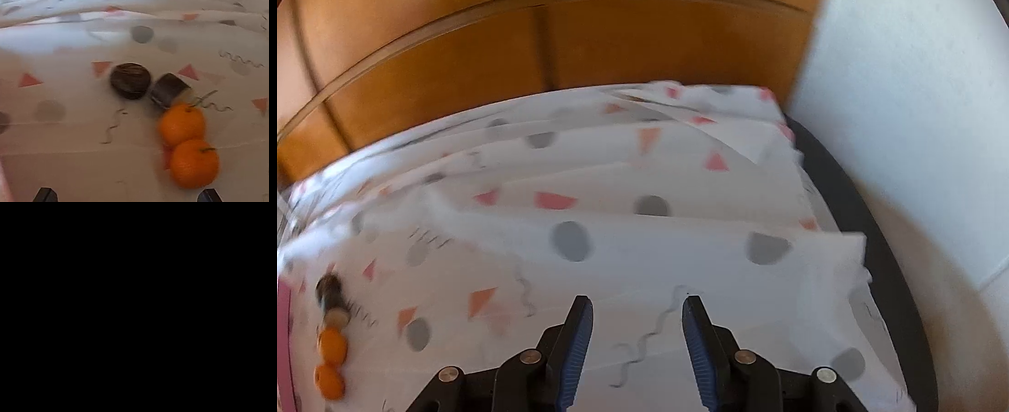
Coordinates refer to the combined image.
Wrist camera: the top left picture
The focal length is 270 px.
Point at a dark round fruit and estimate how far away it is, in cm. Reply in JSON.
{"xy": [129, 80], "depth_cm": 26.6}
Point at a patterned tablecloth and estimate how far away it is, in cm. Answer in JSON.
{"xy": [85, 166], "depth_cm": 21.8}
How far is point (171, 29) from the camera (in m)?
0.348
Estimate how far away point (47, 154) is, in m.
0.221
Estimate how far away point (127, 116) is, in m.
0.260
